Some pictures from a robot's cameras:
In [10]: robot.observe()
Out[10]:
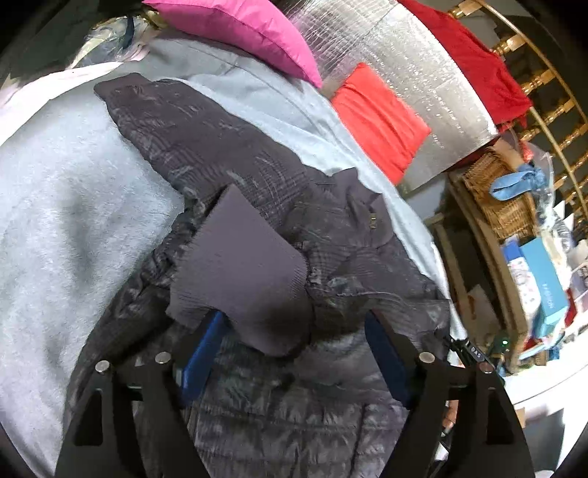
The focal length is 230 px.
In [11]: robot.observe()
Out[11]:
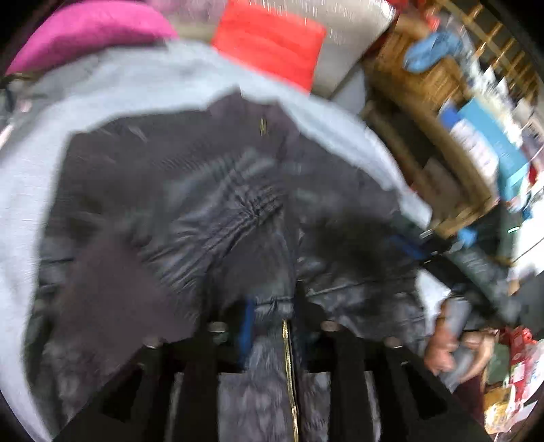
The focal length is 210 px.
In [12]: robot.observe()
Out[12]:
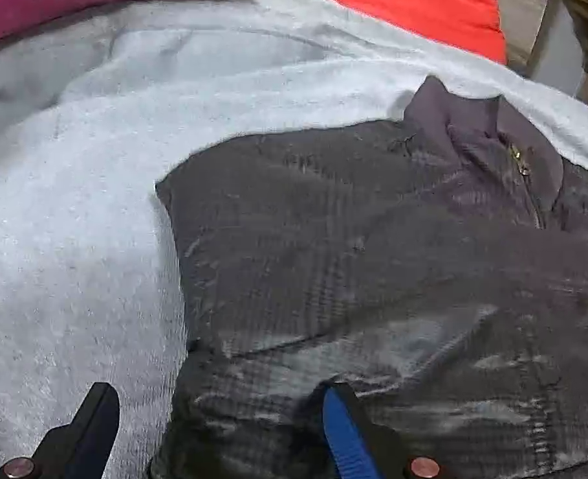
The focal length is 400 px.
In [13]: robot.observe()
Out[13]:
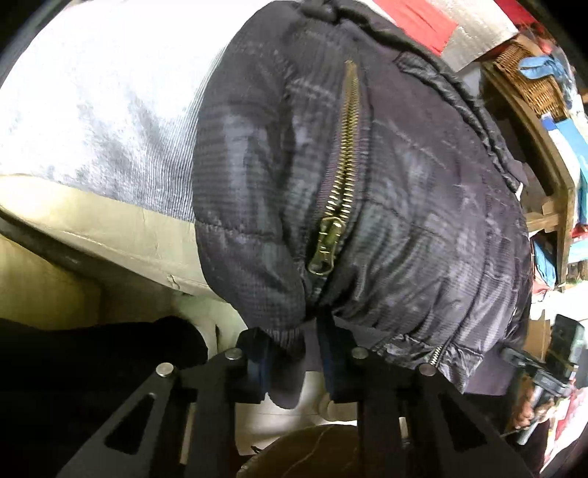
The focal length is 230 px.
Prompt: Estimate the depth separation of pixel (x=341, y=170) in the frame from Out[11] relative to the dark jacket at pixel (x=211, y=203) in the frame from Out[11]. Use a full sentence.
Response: Relative to the dark jacket at pixel (x=211, y=203) in the frame from Out[11], pixel (x=341, y=170) in the frame from Out[11] is further back by 0.126 m.

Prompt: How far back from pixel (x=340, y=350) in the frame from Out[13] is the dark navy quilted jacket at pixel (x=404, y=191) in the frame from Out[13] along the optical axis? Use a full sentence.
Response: Behind pixel (x=340, y=350) in the frame from Out[13], at a greater camera distance, sits the dark navy quilted jacket at pixel (x=404, y=191) in the frame from Out[13], by 0.031 m.

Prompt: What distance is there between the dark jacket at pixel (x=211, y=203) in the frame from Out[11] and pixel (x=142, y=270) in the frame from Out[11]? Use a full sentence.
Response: The distance separating the dark jacket at pixel (x=211, y=203) in the frame from Out[11] and pixel (x=142, y=270) in the frame from Out[11] is roughly 0.097 m.

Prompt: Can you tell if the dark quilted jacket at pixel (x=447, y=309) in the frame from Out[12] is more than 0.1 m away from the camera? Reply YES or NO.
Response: YES

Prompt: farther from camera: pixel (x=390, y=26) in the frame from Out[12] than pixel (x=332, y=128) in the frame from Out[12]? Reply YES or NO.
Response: YES

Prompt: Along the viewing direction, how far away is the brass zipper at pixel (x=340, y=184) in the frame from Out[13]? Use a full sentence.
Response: The scene depth at the brass zipper at pixel (x=340, y=184) in the frame from Out[13] is 0.103 m.

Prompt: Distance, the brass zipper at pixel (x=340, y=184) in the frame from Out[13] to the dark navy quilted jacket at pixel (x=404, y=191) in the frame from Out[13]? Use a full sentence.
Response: The distance separating the brass zipper at pixel (x=340, y=184) in the frame from Out[13] and the dark navy quilted jacket at pixel (x=404, y=191) in the frame from Out[13] is roughly 0.039 m.

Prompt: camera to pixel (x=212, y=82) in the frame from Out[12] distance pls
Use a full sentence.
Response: The photo places pixel (x=212, y=82) in the frame from Out[12] at a depth of 0.364 m.

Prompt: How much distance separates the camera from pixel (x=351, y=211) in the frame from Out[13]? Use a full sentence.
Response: The scene depth at pixel (x=351, y=211) in the frame from Out[13] is 0.106 m.

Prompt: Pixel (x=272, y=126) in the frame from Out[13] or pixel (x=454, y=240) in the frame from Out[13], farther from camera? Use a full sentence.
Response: Between pixel (x=272, y=126) in the frame from Out[13] and pixel (x=454, y=240) in the frame from Out[13], the one lying at greater depth is pixel (x=454, y=240) in the frame from Out[13].

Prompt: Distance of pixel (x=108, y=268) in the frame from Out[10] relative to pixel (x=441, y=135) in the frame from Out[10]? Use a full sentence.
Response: Measured point to point, pixel (x=441, y=135) in the frame from Out[10] and pixel (x=108, y=268) in the frame from Out[10] are 1.129 m apart.

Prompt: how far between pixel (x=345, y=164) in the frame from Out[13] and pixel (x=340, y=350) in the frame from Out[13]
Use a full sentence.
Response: Going straight from pixel (x=345, y=164) in the frame from Out[13] to pixel (x=340, y=350) in the frame from Out[13] covers 0.084 m.

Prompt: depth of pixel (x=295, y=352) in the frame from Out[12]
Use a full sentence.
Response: The camera is separated from pixel (x=295, y=352) in the frame from Out[12] by 0.131 m.

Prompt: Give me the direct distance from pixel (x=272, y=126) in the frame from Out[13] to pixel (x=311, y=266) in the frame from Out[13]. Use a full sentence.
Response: The distance from pixel (x=272, y=126) in the frame from Out[13] to pixel (x=311, y=266) in the frame from Out[13] is 0.069 m.

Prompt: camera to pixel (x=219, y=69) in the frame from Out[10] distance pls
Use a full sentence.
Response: From the lens, pixel (x=219, y=69) in the frame from Out[10] is about 0.320 m away.

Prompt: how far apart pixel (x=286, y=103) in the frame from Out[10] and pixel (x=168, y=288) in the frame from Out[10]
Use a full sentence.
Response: The Euclidean distance from pixel (x=286, y=103) in the frame from Out[10] to pixel (x=168, y=288) in the frame from Out[10] measures 0.432 m.

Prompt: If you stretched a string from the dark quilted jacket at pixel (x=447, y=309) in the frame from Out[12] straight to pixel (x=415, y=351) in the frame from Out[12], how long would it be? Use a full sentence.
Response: As the crow flies, the dark quilted jacket at pixel (x=447, y=309) in the frame from Out[12] to pixel (x=415, y=351) in the frame from Out[12] is 0.024 m.

